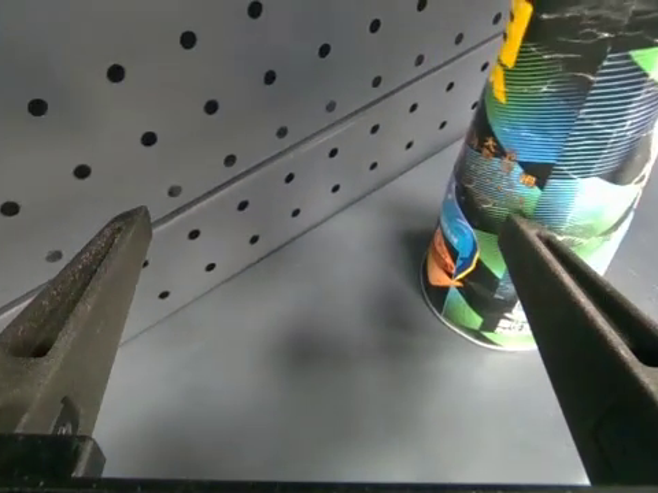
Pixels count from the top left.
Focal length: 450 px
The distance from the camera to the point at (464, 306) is 183 millimeters.
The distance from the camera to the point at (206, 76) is 147 millimeters.
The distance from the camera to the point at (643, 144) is 118 millimeters.
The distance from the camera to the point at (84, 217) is 150 millimeters.
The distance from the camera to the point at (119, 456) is 172 millimeters.
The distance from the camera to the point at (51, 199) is 139 millimeters.
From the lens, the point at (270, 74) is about 166 millimeters away.
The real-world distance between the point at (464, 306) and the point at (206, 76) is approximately 130 millimeters.
